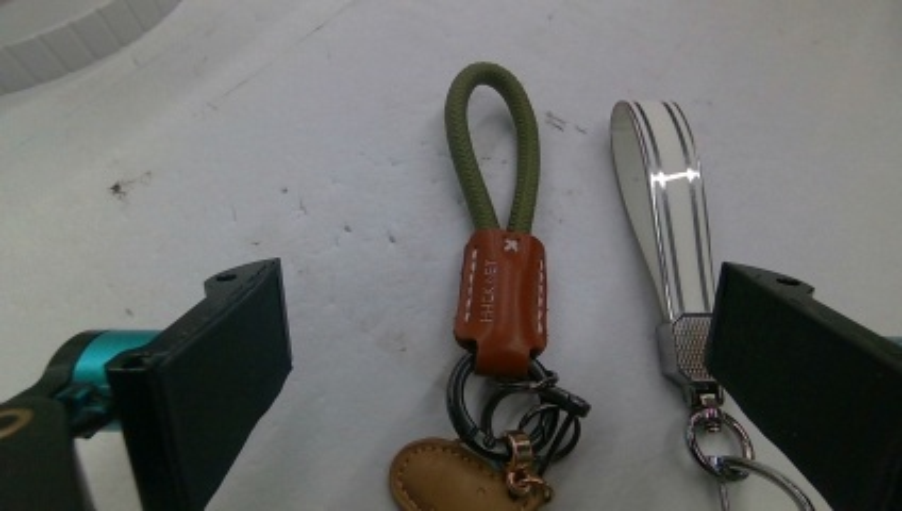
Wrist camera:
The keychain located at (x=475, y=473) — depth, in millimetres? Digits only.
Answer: 105
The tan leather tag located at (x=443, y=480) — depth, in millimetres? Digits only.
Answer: 105
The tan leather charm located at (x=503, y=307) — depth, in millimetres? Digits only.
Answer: 117
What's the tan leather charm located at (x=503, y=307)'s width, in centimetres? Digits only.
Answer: 2.3
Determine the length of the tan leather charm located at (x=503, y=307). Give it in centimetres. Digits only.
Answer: 3.9
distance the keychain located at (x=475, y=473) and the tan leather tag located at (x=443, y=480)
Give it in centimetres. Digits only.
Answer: 0.7
